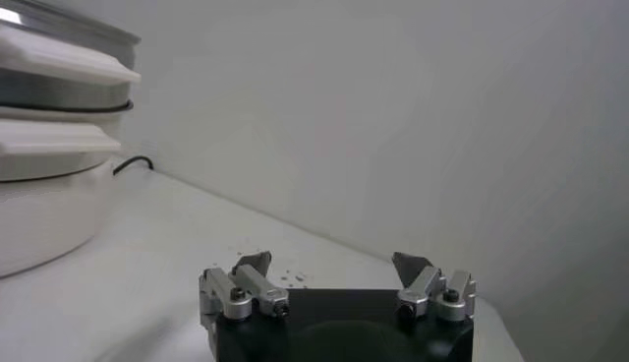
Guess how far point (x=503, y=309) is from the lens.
roughly 501 mm

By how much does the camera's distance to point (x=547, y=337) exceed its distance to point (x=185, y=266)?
roughly 139 mm

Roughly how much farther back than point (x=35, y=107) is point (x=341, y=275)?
roughly 210 mm

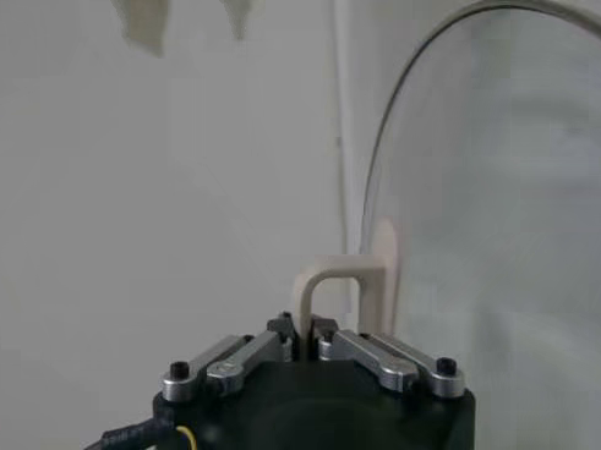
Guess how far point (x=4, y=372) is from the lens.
roughly 554 mm

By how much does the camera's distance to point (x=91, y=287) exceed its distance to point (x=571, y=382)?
roughly 373 mm

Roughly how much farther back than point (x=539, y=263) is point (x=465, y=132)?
roughly 53 mm

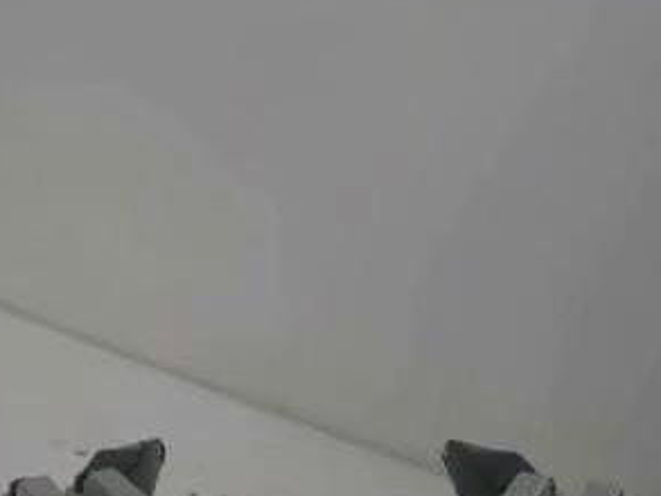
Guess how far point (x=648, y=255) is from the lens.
roughly 485 mm

